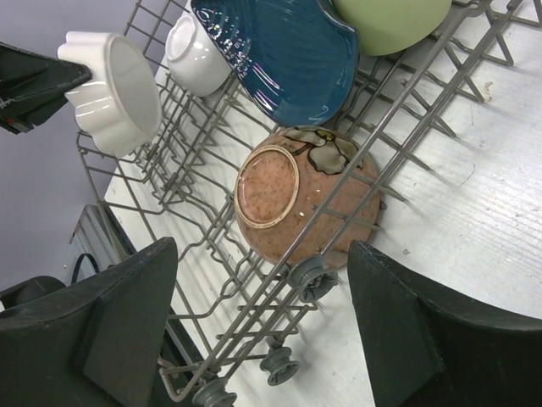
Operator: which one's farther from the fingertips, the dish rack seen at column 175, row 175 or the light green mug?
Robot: the dish rack
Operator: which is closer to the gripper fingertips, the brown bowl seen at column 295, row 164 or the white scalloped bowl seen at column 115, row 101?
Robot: the brown bowl
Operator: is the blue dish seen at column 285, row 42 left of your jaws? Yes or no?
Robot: no
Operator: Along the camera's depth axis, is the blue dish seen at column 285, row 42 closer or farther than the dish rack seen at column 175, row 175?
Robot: closer
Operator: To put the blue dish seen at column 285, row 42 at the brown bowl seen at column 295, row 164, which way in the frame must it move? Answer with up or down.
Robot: down
